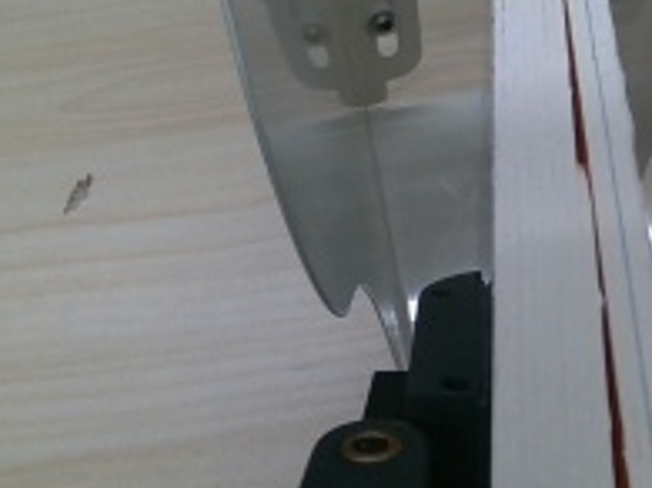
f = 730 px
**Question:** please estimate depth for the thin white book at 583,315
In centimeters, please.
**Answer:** 7.5 cm

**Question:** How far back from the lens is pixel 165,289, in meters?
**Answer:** 0.245 m

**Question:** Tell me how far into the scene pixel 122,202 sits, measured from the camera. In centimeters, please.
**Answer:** 26.5 cm

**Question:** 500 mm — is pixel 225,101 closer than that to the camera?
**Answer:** yep

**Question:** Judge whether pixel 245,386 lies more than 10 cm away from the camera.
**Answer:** yep

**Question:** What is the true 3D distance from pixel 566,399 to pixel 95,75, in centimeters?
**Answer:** 26.1 cm

